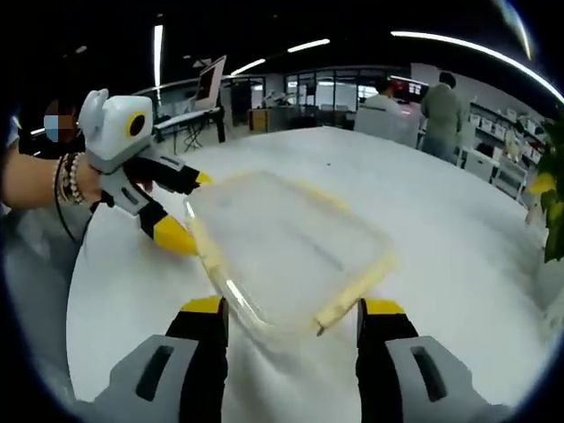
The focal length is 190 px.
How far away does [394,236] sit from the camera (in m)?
0.219

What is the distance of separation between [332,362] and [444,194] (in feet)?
1.431

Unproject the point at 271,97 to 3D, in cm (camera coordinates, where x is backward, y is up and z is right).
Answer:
(-508.0, 349.5, -35.4)

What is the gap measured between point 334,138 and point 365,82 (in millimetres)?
5490

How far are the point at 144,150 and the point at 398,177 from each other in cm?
49.2

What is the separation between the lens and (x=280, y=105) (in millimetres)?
4923

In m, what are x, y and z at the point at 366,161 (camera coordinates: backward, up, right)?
(-0.482, 0.142, 0.234)

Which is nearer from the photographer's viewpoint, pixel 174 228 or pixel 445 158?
pixel 174 228

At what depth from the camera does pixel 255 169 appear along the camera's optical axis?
43.4cm

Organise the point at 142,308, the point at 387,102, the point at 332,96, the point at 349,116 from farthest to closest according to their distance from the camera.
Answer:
the point at 332,96 > the point at 349,116 > the point at 387,102 > the point at 142,308

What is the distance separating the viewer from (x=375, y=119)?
110.7 centimetres

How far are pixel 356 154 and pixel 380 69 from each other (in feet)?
19.287

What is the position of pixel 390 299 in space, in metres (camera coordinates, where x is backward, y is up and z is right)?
(-0.145, -0.083, 0.102)

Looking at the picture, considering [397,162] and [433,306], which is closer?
[433,306]

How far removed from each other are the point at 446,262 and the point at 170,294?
325 millimetres

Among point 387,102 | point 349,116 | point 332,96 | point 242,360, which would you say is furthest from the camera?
point 332,96

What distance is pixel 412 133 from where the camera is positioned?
95.5cm

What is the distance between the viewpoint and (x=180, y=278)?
175 mm

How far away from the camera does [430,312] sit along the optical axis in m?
0.121

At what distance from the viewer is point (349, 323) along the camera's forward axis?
5.18 inches

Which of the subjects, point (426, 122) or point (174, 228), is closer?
point (174, 228)

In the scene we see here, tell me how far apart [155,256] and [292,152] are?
1.518ft

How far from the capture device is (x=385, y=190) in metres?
0.331
